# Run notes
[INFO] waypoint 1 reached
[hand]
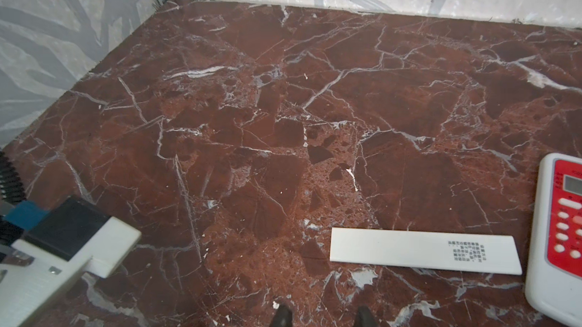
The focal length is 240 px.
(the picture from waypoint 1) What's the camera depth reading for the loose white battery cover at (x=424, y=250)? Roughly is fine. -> 206 mm
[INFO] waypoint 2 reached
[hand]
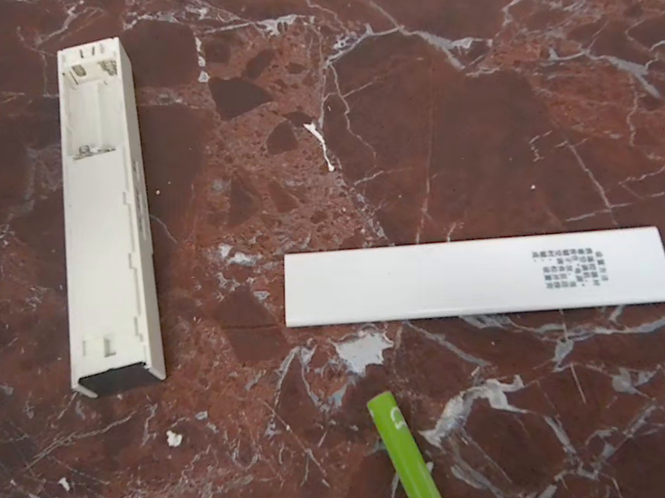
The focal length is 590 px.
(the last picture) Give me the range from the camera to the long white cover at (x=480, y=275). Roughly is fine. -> 235 mm
